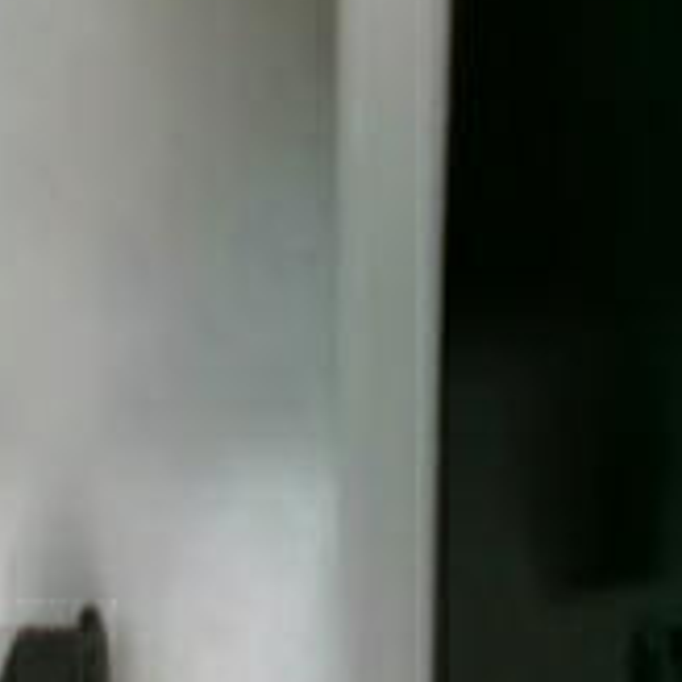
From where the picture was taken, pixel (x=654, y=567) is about 83 mm away.
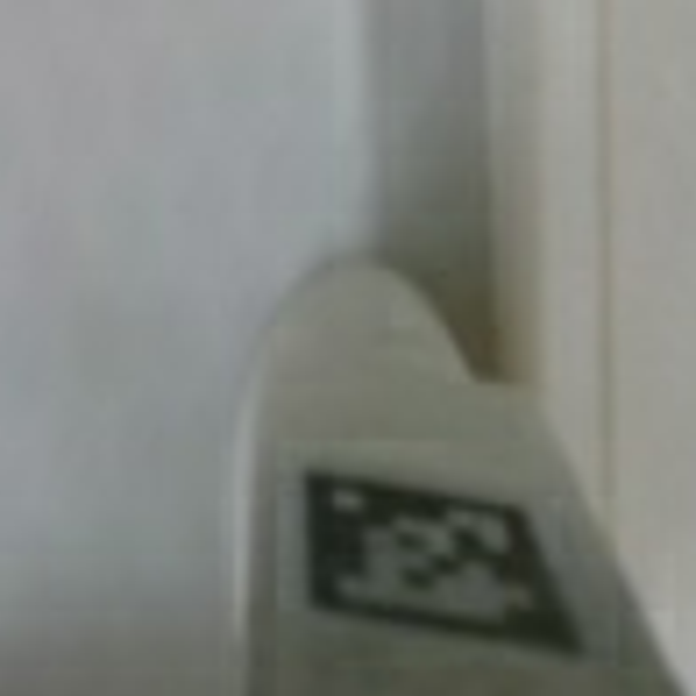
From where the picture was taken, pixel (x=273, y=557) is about 82 mm away.
